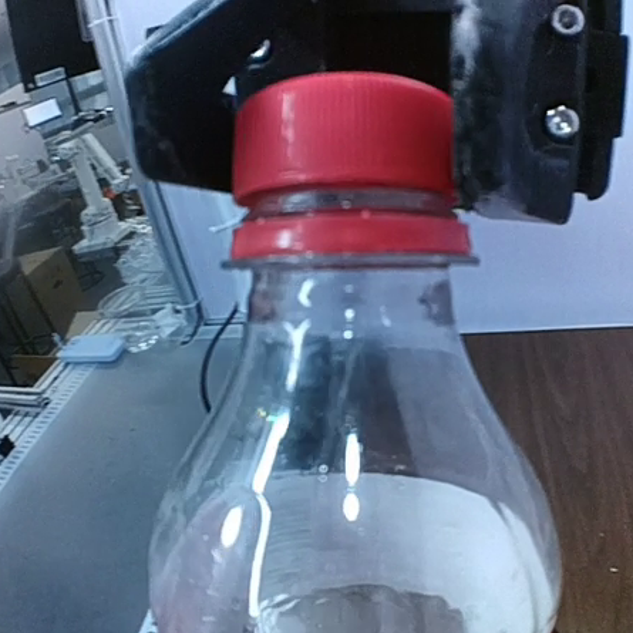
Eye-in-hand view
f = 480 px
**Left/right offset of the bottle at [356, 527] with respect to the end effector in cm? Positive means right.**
-0.1

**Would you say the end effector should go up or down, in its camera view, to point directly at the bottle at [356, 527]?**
up

